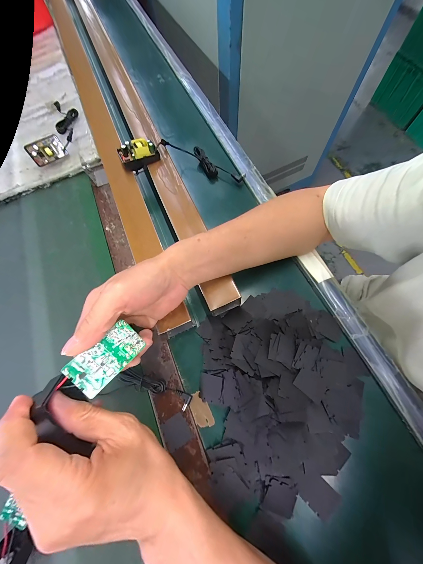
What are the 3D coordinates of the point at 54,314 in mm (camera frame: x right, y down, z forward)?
(-281, 59, 361)

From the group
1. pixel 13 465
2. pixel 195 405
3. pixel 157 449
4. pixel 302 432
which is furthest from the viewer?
pixel 195 405

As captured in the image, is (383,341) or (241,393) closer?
(241,393)

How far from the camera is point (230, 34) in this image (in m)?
0.53

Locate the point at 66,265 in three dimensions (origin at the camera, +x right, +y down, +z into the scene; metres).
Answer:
(-0.274, -0.031, 0.380)

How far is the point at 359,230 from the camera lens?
0.872 ft

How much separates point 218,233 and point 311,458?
11.90 inches

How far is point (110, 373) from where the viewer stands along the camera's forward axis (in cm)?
18.4

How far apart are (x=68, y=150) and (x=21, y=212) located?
0.18 meters

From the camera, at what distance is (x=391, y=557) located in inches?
8.66

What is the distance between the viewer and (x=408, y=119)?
1.53m

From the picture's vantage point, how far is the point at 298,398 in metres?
0.25

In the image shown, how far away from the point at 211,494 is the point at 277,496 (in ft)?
0.27

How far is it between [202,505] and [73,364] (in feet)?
0.56

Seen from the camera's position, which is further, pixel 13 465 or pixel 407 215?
pixel 407 215

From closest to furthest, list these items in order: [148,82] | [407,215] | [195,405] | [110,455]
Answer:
[110,455] < [407,215] < [195,405] < [148,82]

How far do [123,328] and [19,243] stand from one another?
0.40 m

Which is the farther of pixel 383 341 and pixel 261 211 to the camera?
pixel 383 341

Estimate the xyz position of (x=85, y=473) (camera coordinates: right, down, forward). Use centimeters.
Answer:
(-8.3, 12.6, 13.3)

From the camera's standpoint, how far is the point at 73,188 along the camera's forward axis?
1.487ft

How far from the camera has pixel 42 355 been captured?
1.109 feet

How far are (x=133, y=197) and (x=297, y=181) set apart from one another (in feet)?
3.94

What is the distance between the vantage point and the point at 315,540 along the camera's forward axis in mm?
231
